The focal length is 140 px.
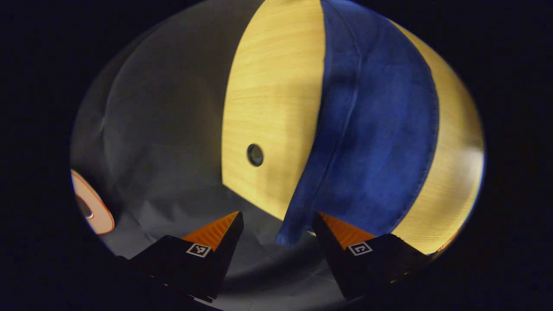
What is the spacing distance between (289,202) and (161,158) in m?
0.362

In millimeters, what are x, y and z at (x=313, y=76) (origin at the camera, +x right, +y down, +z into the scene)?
(75, -184, 222)

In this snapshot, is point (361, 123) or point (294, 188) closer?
point (361, 123)

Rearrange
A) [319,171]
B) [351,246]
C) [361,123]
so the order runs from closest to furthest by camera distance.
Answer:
1. [351,246]
2. [361,123]
3. [319,171]

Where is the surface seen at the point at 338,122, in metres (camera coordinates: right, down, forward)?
(0.107, -0.069, 0.209)

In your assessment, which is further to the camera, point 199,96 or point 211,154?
point 211,154

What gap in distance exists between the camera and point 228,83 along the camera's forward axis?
1.292 ft

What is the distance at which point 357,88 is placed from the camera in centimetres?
17.3

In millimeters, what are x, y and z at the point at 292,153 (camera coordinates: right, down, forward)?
(36, -10, 288)

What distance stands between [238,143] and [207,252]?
0.364 meters

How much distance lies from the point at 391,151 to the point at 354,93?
0.122 m

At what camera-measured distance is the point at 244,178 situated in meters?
0.406

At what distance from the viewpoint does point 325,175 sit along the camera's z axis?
240 millimetres

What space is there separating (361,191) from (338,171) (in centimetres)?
6.0

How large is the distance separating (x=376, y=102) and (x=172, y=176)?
0.518 m

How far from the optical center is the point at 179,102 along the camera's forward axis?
27.6 centimetres

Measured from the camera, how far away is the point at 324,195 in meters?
0.247

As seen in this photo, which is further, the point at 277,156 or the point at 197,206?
the point at 197,206

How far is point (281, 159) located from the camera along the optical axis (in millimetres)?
310

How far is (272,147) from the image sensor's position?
0.321 m

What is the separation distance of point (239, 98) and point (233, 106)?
0.127 ft

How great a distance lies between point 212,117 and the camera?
0.399 metres

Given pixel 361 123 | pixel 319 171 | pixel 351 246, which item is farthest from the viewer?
pixel 319 171
